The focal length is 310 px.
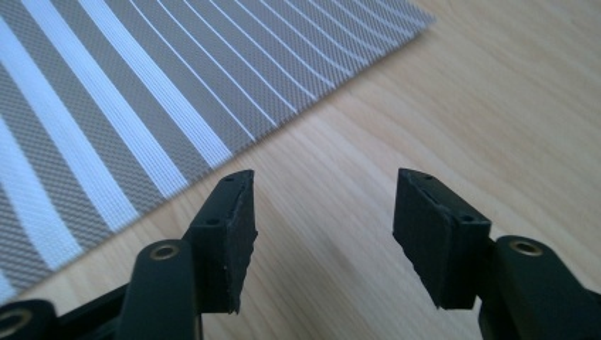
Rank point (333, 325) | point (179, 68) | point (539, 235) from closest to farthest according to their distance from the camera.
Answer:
point (333, 325)
point (539, 235)
point (179, 68)

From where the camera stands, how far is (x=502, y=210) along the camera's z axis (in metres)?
0.148

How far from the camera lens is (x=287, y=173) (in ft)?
0.475

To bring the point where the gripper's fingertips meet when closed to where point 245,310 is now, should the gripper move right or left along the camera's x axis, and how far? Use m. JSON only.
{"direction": "left", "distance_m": 0.030}

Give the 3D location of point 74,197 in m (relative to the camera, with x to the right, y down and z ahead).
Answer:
(-0.096, 0.012, 0.130)

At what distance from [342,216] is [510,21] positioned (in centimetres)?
19.4

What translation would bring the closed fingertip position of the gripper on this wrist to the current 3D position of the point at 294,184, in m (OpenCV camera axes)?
(-0.012, 0.000, 0.030)

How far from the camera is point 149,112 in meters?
0.153

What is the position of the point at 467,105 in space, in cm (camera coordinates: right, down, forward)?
(9.5, -3.7, 17.5)

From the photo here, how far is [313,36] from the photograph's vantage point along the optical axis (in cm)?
18.8

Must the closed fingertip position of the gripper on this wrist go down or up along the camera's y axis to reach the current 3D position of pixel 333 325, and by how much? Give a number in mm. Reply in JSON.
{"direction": "down", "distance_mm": 55}

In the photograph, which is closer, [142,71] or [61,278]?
[61,278]

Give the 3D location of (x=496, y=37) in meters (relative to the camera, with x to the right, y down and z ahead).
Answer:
(0.132, -0.089, 0.205)

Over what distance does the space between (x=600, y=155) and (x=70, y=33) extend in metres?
0.304

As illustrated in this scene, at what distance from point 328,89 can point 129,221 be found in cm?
11.8

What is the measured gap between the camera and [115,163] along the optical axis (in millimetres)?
138

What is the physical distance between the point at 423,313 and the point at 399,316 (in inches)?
0.40

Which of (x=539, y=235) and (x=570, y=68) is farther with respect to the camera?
(x=570, y=68)

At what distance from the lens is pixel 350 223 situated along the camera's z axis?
13.8 cm

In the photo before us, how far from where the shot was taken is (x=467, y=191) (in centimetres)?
15.2

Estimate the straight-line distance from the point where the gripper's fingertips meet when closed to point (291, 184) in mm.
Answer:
33

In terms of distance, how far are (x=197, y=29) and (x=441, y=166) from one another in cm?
15.8

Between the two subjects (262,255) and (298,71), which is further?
(298,71)

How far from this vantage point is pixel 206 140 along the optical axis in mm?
151

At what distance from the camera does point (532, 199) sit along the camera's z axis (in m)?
0.152

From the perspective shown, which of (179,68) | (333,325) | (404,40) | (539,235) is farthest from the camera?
(404,40)
